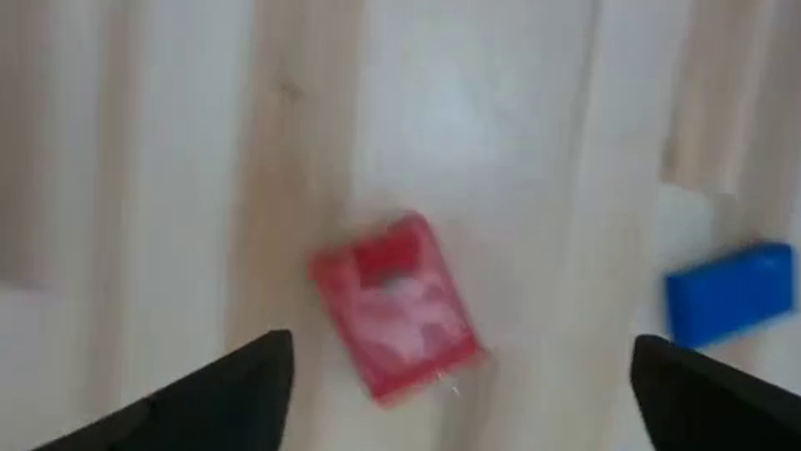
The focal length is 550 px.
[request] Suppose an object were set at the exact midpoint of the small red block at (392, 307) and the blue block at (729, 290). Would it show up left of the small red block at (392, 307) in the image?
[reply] no
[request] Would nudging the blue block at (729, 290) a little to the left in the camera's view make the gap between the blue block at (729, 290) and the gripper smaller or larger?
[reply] smaller
